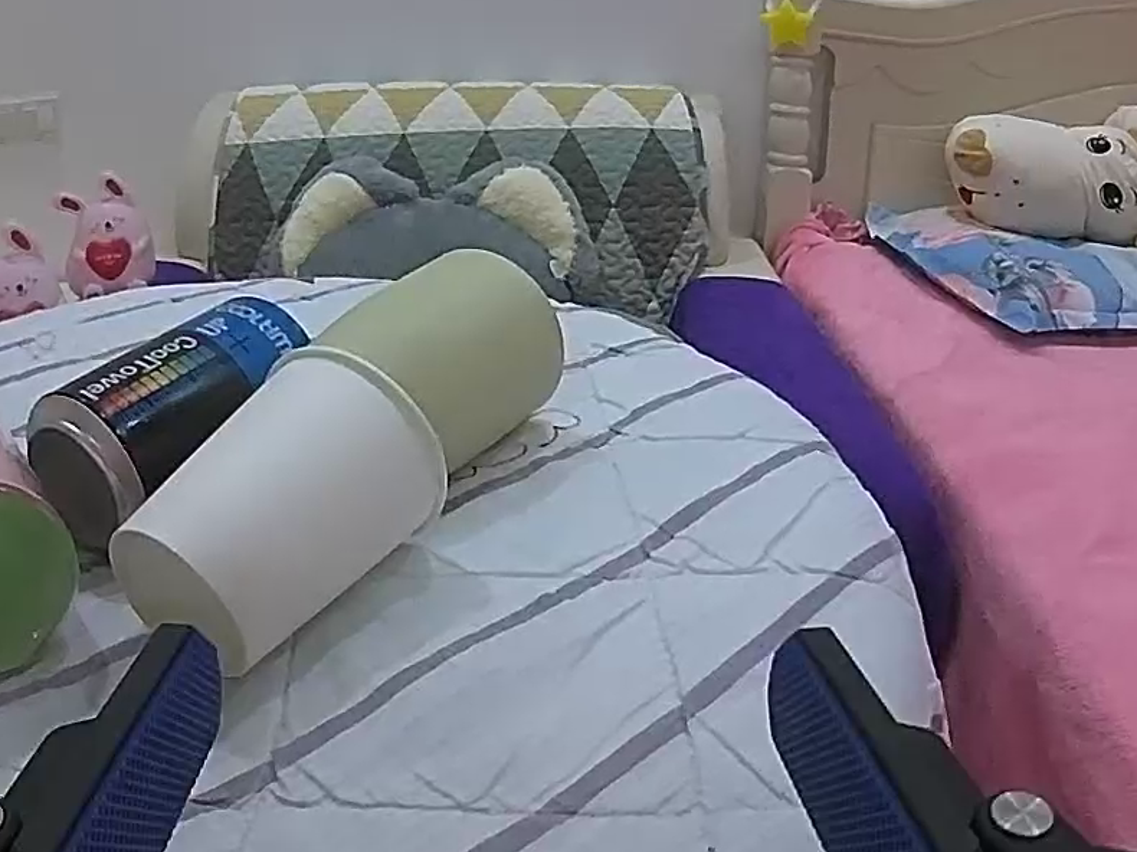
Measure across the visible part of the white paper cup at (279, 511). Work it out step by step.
Real span: about 5.9 cm
Opposite edges: (207, 439), (352, 584)
Apparent span = sqrt((352 - 207)^2 + (584 - 439)^2) = 205 px
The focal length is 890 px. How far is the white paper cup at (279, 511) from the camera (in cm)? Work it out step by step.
Distance from the camera = focal length * real span / apparent span = 890 * 5.9 / 205 = 25.6 cm
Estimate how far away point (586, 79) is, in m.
1.241
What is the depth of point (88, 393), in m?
0.276
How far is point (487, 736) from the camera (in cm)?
21.4
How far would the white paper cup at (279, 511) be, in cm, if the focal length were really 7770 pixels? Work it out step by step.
Distance from the camera = focal length * real span / apparent span = 7770 * 5.9 / 205 = 223.6 cm
